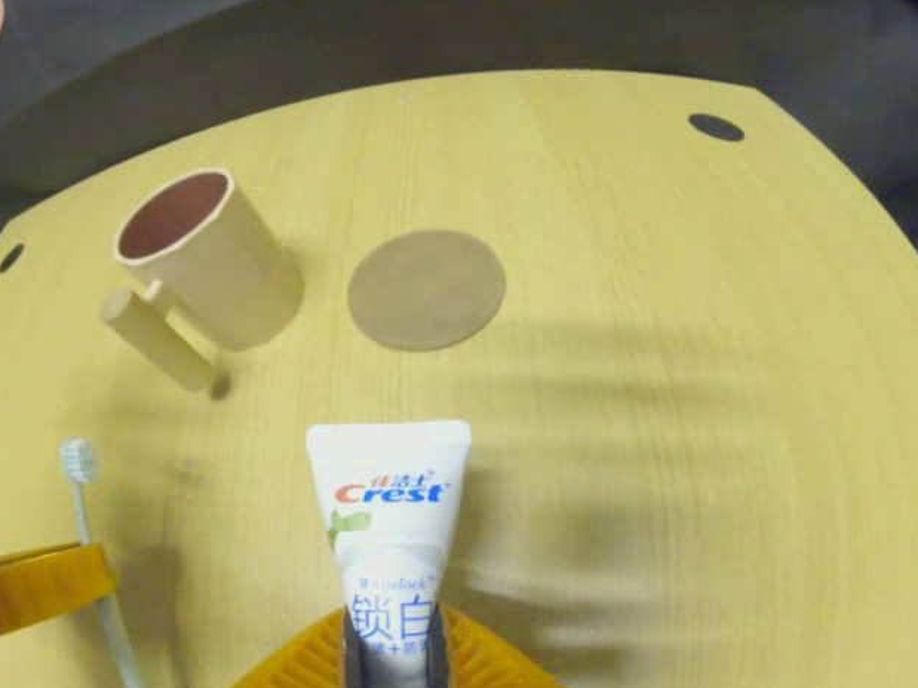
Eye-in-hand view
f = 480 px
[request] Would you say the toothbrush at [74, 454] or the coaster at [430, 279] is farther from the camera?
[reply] That's the coaster.
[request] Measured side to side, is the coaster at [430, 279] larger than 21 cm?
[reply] no
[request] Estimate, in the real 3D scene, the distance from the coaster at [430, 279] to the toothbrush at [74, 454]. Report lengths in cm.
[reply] Roughly 21.3 cm.
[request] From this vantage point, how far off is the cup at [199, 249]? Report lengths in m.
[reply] About 0.195 m from the camera.
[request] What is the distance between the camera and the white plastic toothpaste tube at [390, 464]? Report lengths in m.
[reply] 0.133 m or so.
